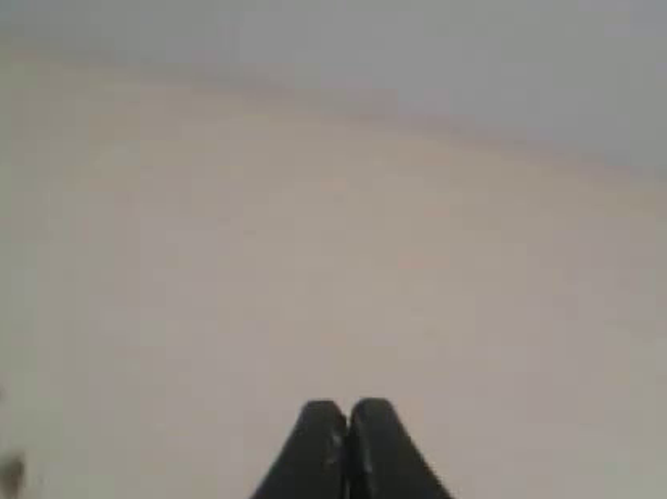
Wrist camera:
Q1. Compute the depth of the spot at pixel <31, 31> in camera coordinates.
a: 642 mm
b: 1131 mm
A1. a

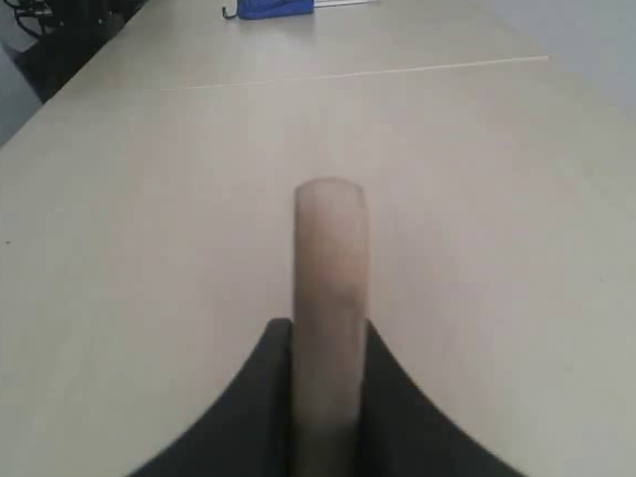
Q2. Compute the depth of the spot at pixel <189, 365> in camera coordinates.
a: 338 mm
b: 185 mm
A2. a

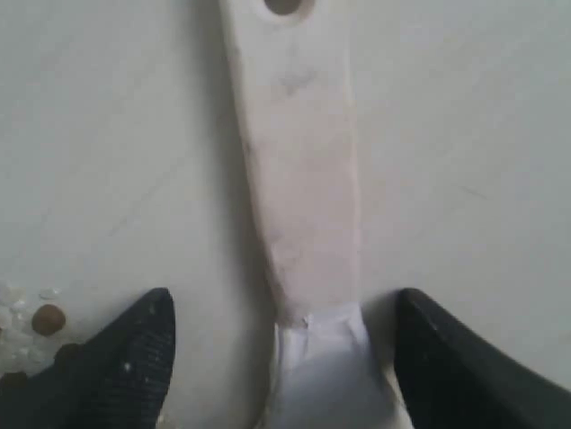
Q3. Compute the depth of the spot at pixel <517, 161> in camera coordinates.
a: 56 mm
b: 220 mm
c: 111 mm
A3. c

